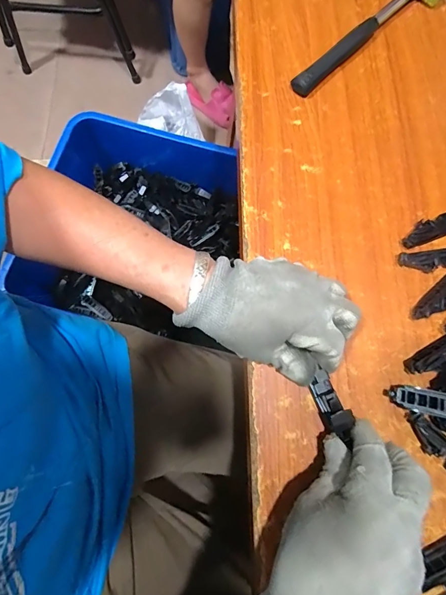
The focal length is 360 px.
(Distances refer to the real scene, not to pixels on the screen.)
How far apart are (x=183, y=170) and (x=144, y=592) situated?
74.0cm

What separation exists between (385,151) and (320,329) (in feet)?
0.792

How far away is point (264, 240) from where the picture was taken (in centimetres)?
35.1

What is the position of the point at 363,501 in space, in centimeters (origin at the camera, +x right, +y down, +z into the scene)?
(8.8, 12.7, 24.1)

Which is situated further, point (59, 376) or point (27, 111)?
point (27, 111)

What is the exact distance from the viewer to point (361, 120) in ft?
1.274

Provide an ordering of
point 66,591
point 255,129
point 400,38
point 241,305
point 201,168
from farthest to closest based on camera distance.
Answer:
point 201,168, point 400,38, point 255,129, point 66,591, point 241,305

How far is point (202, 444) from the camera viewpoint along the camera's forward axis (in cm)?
42.3

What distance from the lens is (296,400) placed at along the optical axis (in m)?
0.325

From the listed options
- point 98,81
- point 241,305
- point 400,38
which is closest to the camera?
point 241,305

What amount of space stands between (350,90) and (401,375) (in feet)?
1.024

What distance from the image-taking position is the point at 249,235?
0.351 metres

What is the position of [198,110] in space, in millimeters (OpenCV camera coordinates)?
(-75, -571, 1036)

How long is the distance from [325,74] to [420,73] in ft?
0.385

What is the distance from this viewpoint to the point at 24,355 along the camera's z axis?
0.263 metres

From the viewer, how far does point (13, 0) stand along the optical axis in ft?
2.710

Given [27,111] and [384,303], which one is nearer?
[384,303]

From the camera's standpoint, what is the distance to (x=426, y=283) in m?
0.356

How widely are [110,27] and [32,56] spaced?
270mm

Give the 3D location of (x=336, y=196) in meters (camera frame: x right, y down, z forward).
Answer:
(0.118, -0.106, 0.366)

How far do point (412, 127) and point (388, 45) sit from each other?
11.7cm

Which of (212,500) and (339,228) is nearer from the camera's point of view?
(339,228)

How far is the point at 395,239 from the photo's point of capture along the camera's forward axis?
361mm
